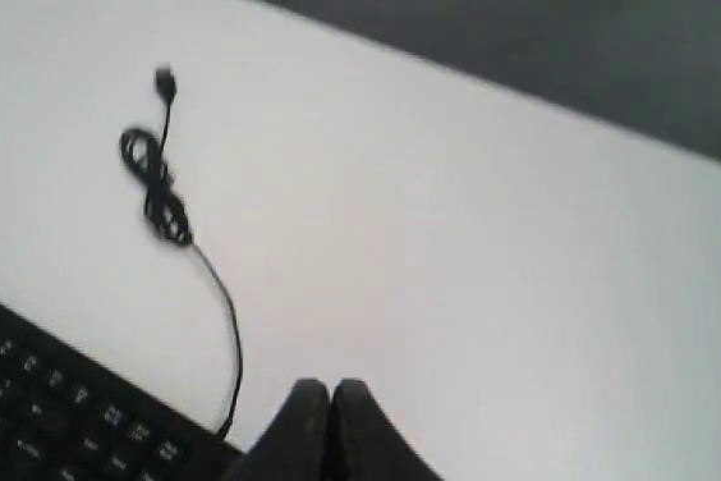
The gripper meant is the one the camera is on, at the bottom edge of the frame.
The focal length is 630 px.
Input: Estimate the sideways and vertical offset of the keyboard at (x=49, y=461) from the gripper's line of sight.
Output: I'd say 5.8 inches to the left and 5.5 inches down.
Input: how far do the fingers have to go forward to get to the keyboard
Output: About 7.5 inches.
